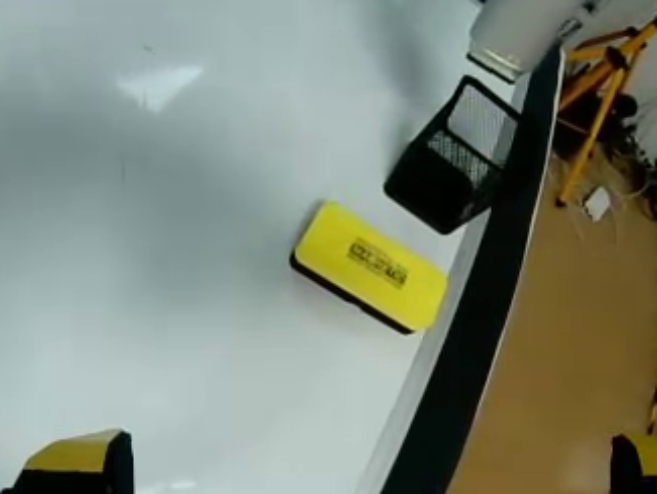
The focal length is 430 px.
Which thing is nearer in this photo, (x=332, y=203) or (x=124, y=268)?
(x=124, y=268)

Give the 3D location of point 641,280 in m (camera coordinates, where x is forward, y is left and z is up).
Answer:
(1.680, -1.531, -0.159)

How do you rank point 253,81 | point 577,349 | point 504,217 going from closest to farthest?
1. point 253,81
2. point 504,217
3. point 577,349

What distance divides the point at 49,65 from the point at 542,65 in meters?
0.64

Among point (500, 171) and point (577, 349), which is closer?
point (500, 171)

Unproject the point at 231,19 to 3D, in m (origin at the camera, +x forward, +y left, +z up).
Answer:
(0.375, 0.101, 0.225)

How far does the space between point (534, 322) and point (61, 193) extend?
146.3 cm

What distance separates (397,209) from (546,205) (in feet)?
4.96

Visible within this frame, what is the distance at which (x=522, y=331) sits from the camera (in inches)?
52.33

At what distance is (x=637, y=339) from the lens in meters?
1.53

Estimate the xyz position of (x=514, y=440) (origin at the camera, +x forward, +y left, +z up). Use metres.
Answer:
(1.167, -0.582, -0.620)

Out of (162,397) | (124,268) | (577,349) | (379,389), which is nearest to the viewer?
(162,397)

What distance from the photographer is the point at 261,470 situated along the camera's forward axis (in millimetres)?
244

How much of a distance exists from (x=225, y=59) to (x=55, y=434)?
1.073 ft

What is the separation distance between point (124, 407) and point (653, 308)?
2247 mm

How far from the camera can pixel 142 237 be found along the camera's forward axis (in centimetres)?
27.5

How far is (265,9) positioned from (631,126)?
8.042ft

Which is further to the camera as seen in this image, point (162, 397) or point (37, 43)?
point (37, 43)

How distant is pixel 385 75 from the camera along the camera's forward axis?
1.345 feet

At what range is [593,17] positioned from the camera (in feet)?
4.67

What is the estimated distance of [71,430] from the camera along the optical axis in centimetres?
21.4

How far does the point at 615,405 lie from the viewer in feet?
4.44

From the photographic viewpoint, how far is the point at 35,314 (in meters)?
0.23
